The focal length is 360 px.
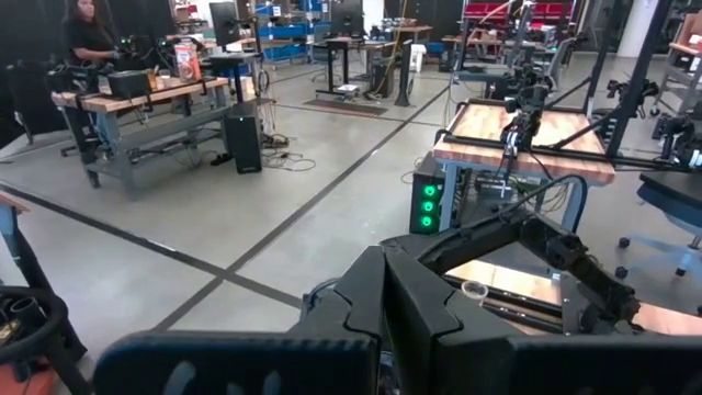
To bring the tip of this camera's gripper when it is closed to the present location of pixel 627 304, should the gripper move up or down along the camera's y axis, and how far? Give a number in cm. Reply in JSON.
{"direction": "down", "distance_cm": 16.8}

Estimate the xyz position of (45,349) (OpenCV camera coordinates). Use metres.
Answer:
(-1.161, 0.562, 1.326)

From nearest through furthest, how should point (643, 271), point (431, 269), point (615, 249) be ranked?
point (431, 269) → point (643, 271) → point (615, 249)

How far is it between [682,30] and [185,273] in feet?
21.894

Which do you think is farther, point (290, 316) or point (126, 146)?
point (126, 146)

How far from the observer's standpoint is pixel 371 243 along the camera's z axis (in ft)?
8.357

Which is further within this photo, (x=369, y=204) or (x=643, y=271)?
(x=369, y=204)

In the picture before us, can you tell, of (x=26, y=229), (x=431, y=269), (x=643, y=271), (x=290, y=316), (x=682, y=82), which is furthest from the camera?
(x=682, y=82)

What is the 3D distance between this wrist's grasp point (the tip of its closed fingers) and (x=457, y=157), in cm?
172.7

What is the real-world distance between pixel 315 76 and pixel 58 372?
7.067 m

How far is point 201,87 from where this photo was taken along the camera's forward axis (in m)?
3.370

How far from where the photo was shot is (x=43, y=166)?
3.823 m

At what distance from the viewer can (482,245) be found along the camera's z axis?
0.469 meters

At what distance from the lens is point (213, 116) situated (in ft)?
11.714

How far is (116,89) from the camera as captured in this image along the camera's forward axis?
2929 mm

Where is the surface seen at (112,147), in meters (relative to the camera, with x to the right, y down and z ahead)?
(-2.030, -0.446, 2.966)

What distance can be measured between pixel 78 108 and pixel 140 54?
2.472ft

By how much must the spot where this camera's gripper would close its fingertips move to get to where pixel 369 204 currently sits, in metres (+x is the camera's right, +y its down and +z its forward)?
(0.125, 0.017, 2.967)

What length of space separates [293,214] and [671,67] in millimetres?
5640

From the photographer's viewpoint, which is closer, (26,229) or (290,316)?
(290,316)

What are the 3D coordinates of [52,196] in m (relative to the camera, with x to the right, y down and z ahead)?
(-2.736, -0.032, 3.190)

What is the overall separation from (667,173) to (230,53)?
3.877 metres

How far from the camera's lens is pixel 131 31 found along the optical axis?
4229 millimetres

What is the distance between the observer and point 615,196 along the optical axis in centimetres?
306.7

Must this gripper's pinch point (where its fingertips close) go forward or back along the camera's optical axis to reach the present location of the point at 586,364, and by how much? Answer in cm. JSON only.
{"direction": "back", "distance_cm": 7.4}

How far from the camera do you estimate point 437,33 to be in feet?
20.745

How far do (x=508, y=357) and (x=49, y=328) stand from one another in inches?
68.40
